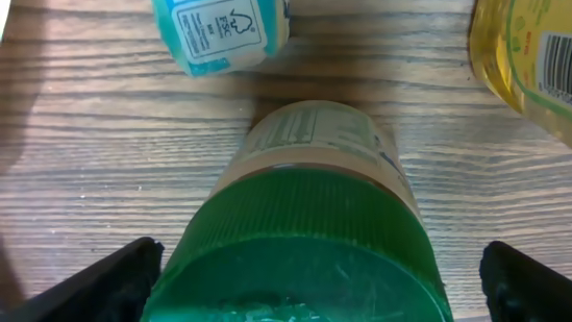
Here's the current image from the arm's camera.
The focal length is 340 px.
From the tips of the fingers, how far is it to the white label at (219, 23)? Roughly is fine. 0.07 m
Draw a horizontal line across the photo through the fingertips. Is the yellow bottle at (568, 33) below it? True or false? False
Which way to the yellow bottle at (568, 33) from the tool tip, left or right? Right
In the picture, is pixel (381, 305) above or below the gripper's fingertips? Below
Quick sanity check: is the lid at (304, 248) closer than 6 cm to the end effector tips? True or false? True
